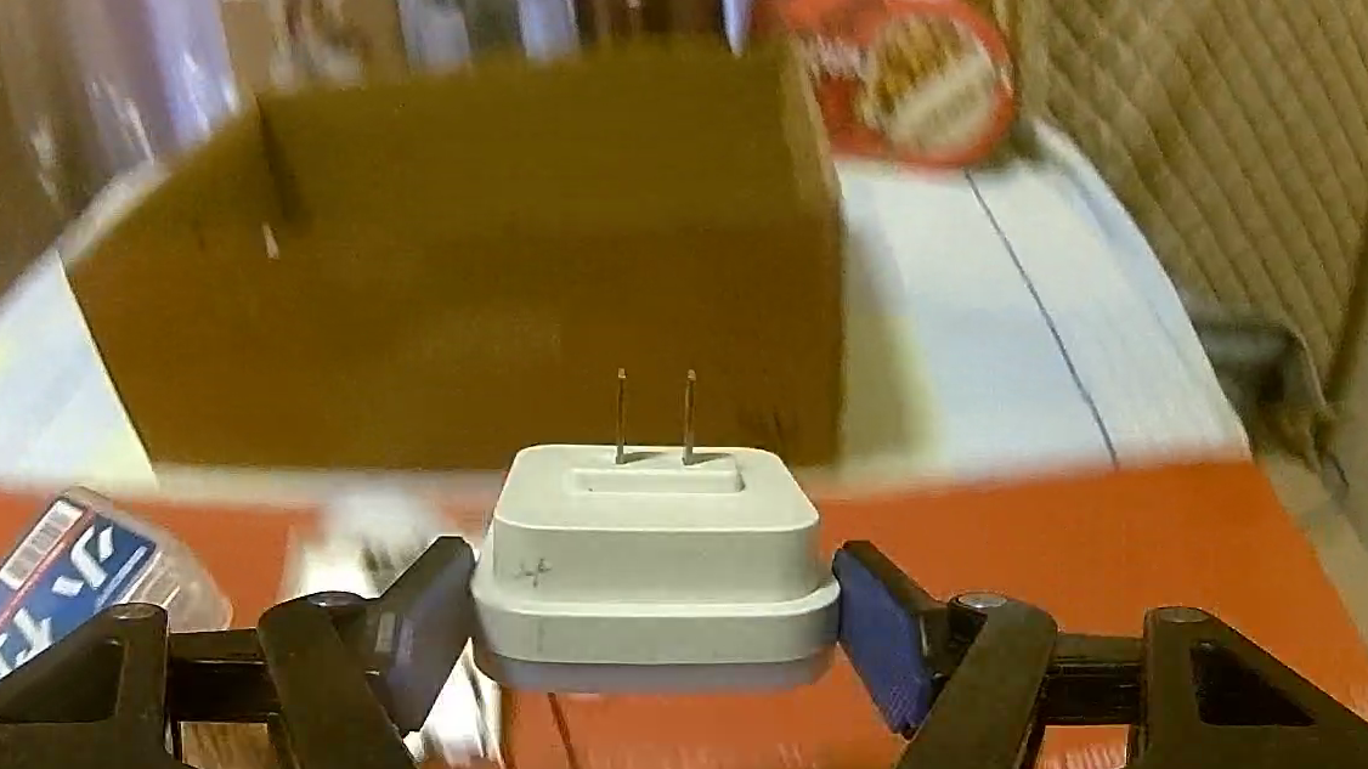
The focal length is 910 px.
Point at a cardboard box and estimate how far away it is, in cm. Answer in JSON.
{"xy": [403, 275], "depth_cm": 33.4}
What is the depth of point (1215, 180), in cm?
68.8
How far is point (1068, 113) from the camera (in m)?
0.669
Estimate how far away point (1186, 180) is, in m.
0.691
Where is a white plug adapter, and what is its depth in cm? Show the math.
Pixel: (633, 571)
Opposite edges: (476, 568), (829, 568)
Span in the image = 829 - 476 = 353 px
Physical span ≈ 5.0 cm
Distance from the camera = focal length · physical span / span in the image = 910 · 5.0 / 353 = 12.9 cm
